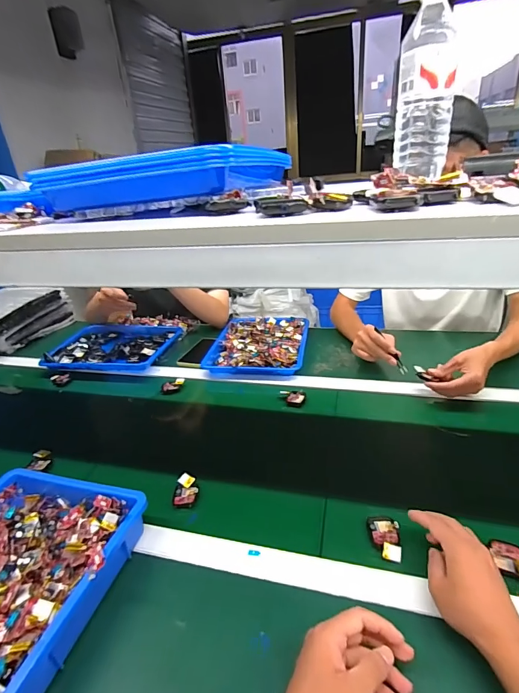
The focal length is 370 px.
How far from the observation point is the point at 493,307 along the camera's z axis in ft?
3.16

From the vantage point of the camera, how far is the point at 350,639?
0.36 metres

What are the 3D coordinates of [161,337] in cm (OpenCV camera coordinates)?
(-27.2, -2.6, 104.1)

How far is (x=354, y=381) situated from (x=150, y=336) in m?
0.57

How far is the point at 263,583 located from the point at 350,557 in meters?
0.12

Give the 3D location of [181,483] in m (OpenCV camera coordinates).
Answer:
(-0.123, 0.215, 0.589)

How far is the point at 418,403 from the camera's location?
0.80m

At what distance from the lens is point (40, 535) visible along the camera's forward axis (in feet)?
1.65

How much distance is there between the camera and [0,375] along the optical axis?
3.514 feet

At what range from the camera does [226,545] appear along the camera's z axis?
0.50m

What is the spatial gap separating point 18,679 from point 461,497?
0.73 meters

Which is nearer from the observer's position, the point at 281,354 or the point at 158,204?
the point at 158,204

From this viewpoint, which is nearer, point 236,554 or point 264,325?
point 236,554

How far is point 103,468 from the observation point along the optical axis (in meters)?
0.66

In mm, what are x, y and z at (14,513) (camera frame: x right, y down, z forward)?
(-341, 232, 521)

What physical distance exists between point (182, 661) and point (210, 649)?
30 mm

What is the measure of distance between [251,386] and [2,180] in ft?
2.02

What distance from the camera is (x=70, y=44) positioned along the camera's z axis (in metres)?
2.15

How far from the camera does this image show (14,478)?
0.56 meters

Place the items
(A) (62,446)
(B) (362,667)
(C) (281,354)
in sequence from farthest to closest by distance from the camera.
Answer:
(A) (62,446) > (C) (281,354) > (B) (362,667)

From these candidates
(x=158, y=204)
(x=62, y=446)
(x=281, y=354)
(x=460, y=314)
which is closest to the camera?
(x=158, y=204)

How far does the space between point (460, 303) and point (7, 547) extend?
1.04 metres
